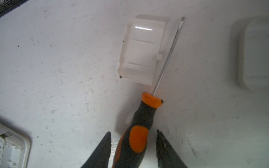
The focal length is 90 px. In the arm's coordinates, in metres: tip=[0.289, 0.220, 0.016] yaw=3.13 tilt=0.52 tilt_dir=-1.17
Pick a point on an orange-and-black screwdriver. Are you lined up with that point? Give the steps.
Orange-and-black screwdriver: pixel (139, 130)
Where the gripper would land: (133, 136)
Error right in the picture: about 0.009 m
Error up in the picture: about 0.011 m
Picture right, in the arm's axes = (cos(yaw), sin(yaw)) = (cos(3.13), sin(3.13)) = (-1.000, 0.012)
Picture up, in the arm's axes = (-sin(yaw), cos(yaw)) = (-0.012, -1.000)
Move = error right * picture right + error up * picture up = 0.009 * (-1.000, 0.012) + 0.011 * (-0.012, -1.000) = (-0.009, -0.011) m
New position = tip + move = (0.289, 0.220) + (-0.009, -0.011) = (0.280, 0.209) m
Length of the move = sqrt((-0.009)^2 + (-0.011)^2) = 0.014 m
Lined up (within 0.02 m)? 0.014 < 0.02, so yes
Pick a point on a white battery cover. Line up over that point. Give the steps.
White battery cover: pixel (139, 49)
Where the gripper would land: (133, 136)
Error right in the picture: about 0.006 m
Error up in the picture: about 0.082 m
Picture right, in the arm's axes = (cos(yaw), sin(yaw)) = (cos(3.13), sin(3.13)) = (-1.000, 0.012)
Picture up, in the arm's axes = (-sin(yaw), cos(yaw)) = (-0.012, -1.000)
Move = error right * picture right + error up * picture up = 0.006 * (-1.000, 0.012) + 0.082 * (-0.012, -1.000) = (-0.007, -0.082) m
New position = tip + move = (0.289, 0.220) + (-0.007, -0.082) = (0.282, 0.138) m
Length of the move = sqrt((-0.007)^2 + (-0.082)^2) = 0.082 m
Lined up already (within 0.02 m)? 0.082 >= 0.02, so no
